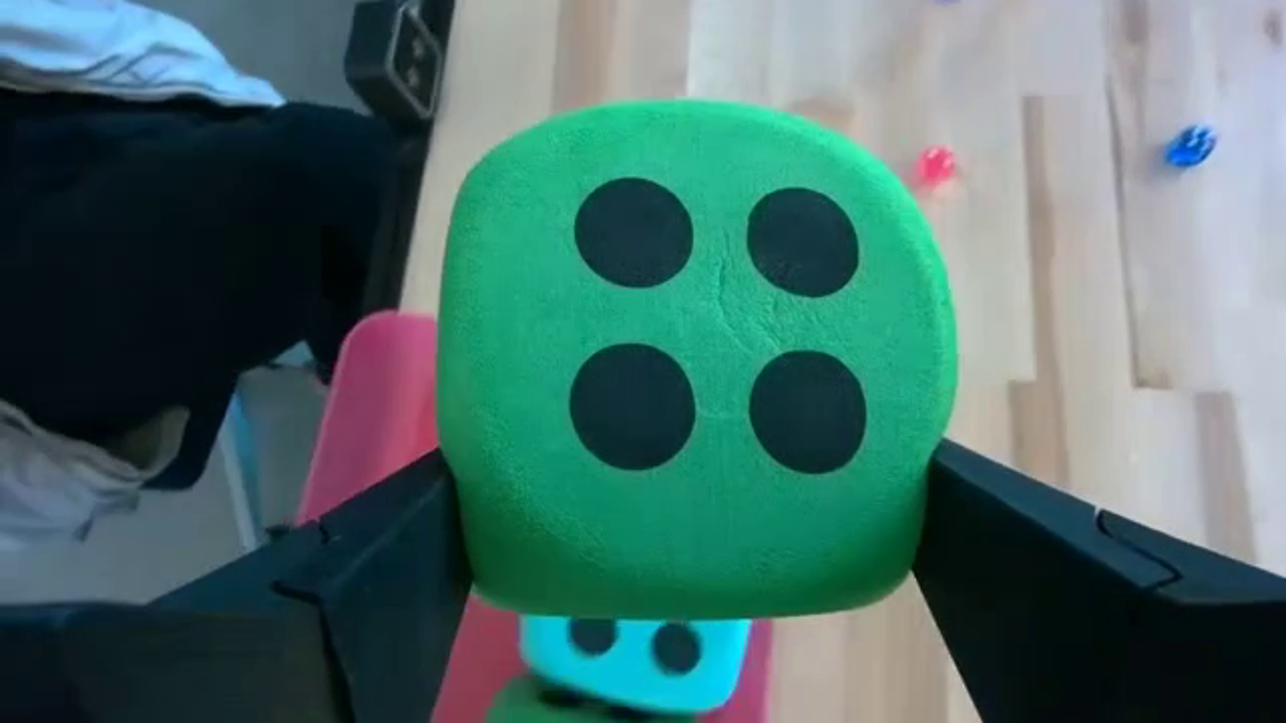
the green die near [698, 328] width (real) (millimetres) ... 73
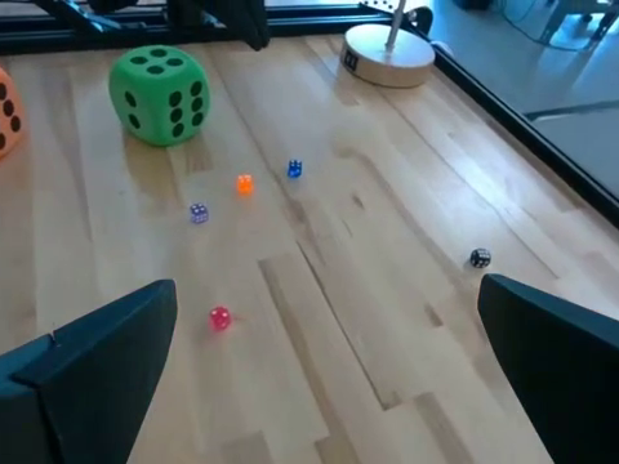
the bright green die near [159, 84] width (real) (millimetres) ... 101
